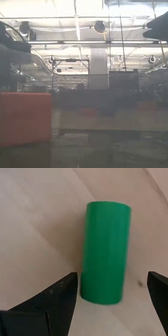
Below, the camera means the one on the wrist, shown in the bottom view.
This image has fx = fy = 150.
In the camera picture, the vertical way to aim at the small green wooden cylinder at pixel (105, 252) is up.
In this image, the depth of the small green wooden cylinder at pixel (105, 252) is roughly 9 cm.
